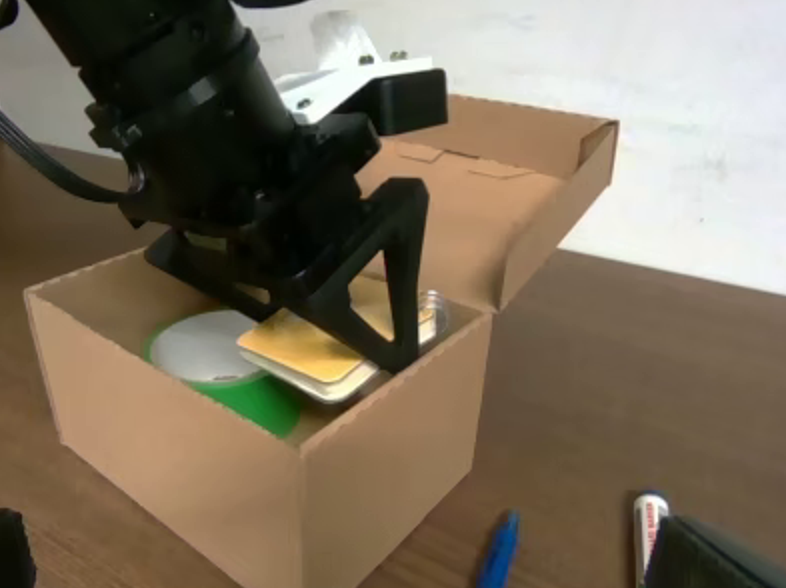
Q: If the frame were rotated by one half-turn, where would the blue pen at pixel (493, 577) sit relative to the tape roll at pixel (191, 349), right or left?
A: left
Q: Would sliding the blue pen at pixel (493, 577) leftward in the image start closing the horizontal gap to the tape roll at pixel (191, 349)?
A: yes
